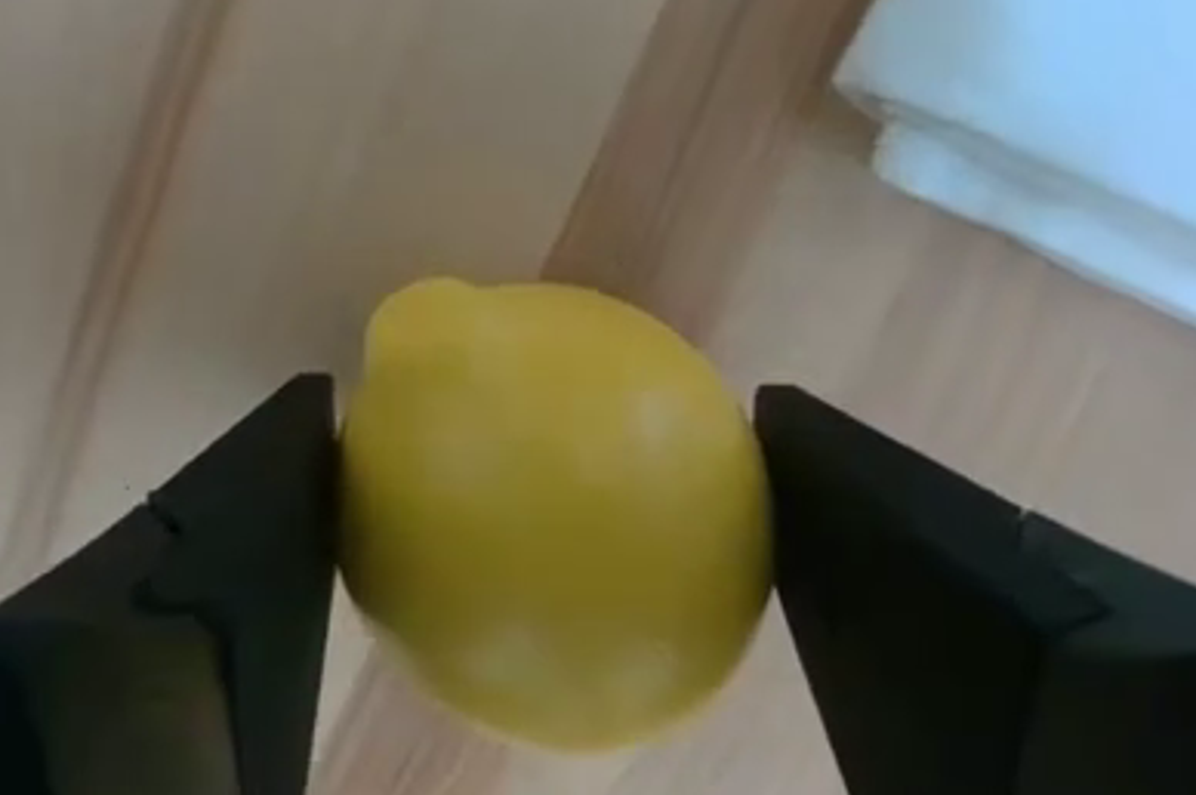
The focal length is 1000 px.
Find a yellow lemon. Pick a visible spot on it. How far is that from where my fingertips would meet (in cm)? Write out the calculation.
Where the fingertips would meet: at (575, 440), depth ≈ 11.0 cm
Yellow lemon: at (553, 553), depth ≈ 8.4 cm
Ahead = object depth - fingertip depth = 8.4 - 11.0 = -2.6 cm
Right of the fingertips ≈ -0.4 cm
Down from the fingertips ≈ 0.5 cm
Total distance = √(ahead² + right² + down²) = √((-2.6)² + (-0.4)² + 0.5²) = 2.7 cm
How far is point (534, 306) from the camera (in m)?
0.094
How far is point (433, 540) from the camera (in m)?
0.086
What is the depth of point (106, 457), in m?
0.114
